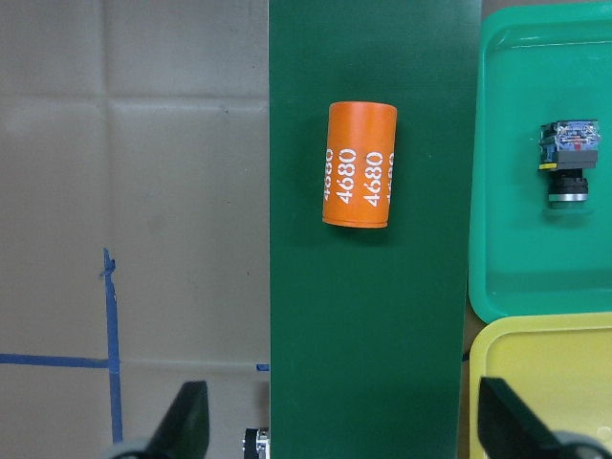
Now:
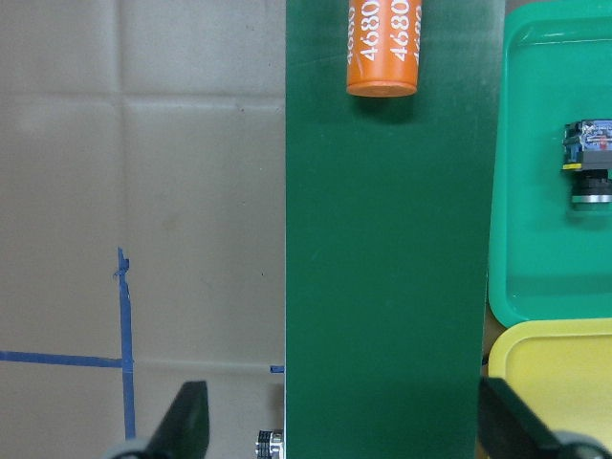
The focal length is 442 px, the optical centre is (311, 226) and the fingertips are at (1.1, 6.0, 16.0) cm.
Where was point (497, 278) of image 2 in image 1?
[477, 275]
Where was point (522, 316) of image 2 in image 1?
[502, 311]
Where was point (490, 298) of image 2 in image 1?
[470, 295]
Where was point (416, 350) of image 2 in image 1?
[398, 350]
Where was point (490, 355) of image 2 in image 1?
[470, 351]
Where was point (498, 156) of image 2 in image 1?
[476, 156]
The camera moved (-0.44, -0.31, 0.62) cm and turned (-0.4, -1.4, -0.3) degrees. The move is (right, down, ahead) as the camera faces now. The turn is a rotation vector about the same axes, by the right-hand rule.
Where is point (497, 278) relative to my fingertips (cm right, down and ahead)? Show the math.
Same point in image 1: (477, 275)
Lens distortion: small
Corrected for the turn = (477, 275) rotated by (0.4, 1.4, 0.3) degrees = (489, 273)
Disparity in x = 489 - 497 = -8 px, too small to triangulate
Estimated depth ≈ 36.4 cm
Right of the camera = (x - centre x) · depth / focal length = (497 - 311) · 36.4 / 442 = 15.3 cm
Down from the camera = (y - centre y) · depth / focal length = (278 - 226) · 36.4 / 442 = 4.3 cm
Offset = (right, down, depth) - fingertips = (15.3, 4.3, 36.4) - (1.1, 6.0, 16.0) = (14.2, -1.7, 20.4) cm
Is that point where the fingertips would close? no
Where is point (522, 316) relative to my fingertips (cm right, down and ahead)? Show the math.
Same point in image 1: (502, 311)
Lens distortion: small
Corrected for the turn = (502, 311) rotated by (0.4, 1.4, 0.3) degrees = (514, 310)
Disparity in x = 514 - 522 = -8 px, too small to triangulate
Estimated depth ≈ 36.7 cm
Right of the camera = (x - centre x) · depth / focal length = (522 - 311) · 36.7 / 442 = 17.5 cm
Down from the camera = (y - centre y) · depth / focal length = (316 - 226) · 36.7 / 442 = 7.5 cm
Offset = (right, down, depth) - fingertips = (17.5, 7.5, 36.7) - (1.1, 6.0, 16.0) = (16.4, 1.5, 20.7) cm
Is that point where the fingertips would close? no
